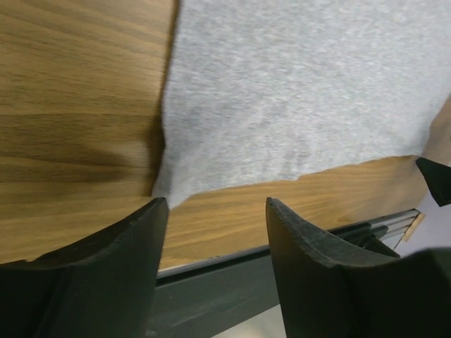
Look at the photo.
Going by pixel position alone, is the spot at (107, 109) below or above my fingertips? Above
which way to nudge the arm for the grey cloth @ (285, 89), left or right right
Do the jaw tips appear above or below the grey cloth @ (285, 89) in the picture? Below
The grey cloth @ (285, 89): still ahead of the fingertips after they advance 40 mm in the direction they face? Yep
